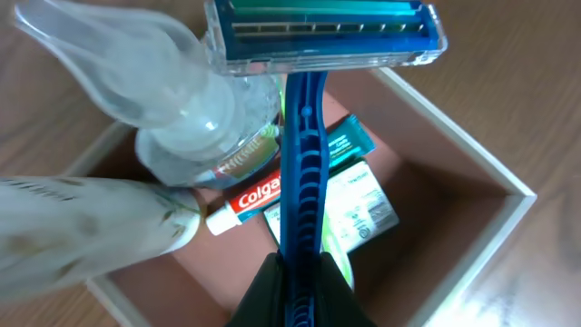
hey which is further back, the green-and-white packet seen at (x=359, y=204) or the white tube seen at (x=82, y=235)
the green-and-white packet

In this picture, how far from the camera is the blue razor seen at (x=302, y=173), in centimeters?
7.2 cm

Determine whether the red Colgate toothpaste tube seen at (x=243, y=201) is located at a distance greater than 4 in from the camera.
yes

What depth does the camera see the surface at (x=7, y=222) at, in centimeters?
7.9 cm

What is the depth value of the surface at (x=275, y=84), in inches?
6.1 in

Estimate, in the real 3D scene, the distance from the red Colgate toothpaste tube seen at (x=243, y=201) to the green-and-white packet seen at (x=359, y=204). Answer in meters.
0.084 m

